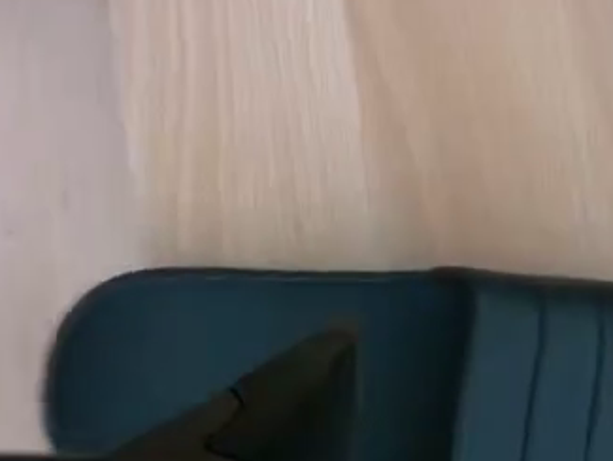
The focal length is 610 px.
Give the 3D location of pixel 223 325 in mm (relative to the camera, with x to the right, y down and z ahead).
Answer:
(-25, 30, 197)

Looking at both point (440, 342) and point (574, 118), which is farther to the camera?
point (574, 118)

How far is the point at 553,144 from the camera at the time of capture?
228 mm

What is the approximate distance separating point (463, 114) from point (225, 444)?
0.192 metres

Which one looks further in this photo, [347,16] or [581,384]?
[347,16]

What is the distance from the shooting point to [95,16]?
0.282m

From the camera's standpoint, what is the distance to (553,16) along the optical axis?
231 mm

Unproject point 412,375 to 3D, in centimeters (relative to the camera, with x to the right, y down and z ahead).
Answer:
(3.3, 4.5, 18.9)

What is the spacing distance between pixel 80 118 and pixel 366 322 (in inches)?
6.34

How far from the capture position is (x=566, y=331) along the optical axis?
17.5 cm

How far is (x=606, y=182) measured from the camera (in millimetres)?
227

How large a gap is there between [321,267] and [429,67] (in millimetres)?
87

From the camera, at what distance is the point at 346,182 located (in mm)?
229

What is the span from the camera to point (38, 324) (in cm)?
27.7

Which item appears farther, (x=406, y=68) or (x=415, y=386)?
(x=406, y=68)

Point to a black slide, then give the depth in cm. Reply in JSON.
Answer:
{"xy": [438, 390], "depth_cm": 18.6}

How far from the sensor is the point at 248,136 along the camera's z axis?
23.1 cm
